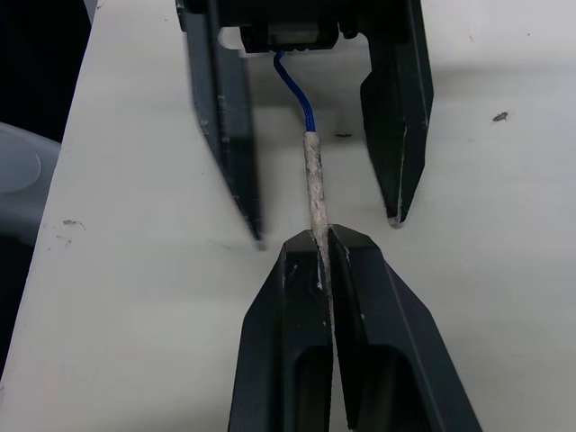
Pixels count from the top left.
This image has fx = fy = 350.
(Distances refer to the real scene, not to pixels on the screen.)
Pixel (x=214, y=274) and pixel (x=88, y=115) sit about 8 centimetres from each other.
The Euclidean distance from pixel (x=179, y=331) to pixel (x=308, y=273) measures 5 centimetres.
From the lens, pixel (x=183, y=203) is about 12 centimetres away.
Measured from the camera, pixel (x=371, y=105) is 11 centimetres away.
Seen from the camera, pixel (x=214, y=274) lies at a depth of 11 centimetres.
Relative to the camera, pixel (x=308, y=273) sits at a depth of 7 centimetres.
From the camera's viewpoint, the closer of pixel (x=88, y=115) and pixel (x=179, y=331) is pixel (x=179, y=331).
